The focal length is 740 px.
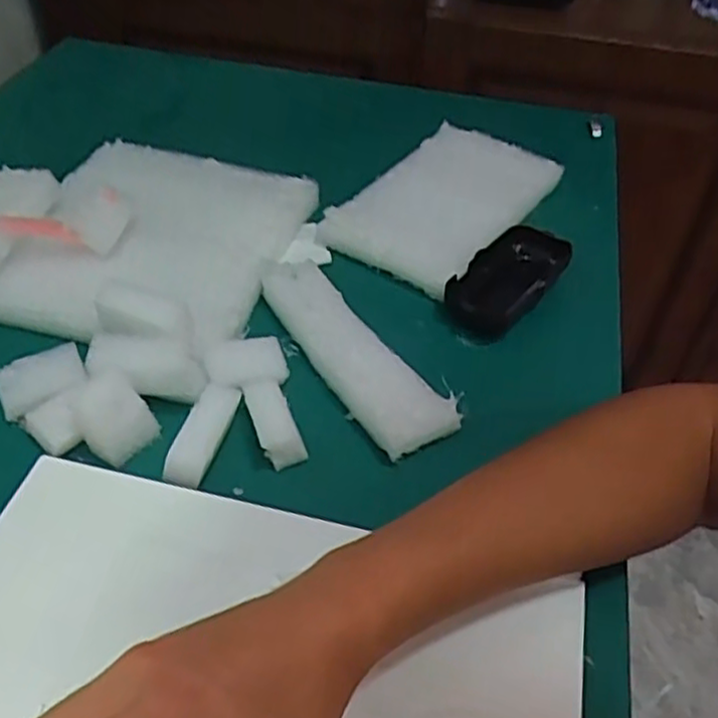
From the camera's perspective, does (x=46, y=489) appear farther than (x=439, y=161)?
No

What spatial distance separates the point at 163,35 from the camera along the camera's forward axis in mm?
1019

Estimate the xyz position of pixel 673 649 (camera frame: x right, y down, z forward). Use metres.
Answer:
(0.492, 0.454, 1.152)

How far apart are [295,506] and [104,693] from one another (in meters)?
0.179

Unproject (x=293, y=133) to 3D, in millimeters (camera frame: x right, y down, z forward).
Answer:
(-78, -269, 876)

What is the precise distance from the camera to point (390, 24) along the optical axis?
0.780m

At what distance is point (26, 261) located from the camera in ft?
1.627

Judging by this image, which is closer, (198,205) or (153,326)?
(153,326)

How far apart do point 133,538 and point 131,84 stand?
0.689 meters

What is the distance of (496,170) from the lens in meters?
0.647

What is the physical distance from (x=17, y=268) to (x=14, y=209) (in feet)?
0.216

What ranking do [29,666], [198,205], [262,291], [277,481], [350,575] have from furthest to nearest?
[198,205], [262,291], [277,481], [29,666], [350,575]

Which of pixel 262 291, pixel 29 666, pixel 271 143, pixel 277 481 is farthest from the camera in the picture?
pixel 271 143

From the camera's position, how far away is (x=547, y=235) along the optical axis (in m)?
0.560

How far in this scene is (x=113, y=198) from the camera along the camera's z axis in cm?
53.2

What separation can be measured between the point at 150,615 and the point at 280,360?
172 mm

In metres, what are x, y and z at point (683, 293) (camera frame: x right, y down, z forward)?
(0.393, -0.080, 0.892)

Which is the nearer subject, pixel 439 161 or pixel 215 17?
pixel 439 161

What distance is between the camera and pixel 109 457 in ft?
1.369

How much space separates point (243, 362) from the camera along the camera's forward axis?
1.494 ft

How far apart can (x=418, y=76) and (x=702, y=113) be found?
30.6 cm

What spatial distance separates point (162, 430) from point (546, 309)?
264 millimetres

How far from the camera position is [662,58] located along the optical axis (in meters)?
0.765
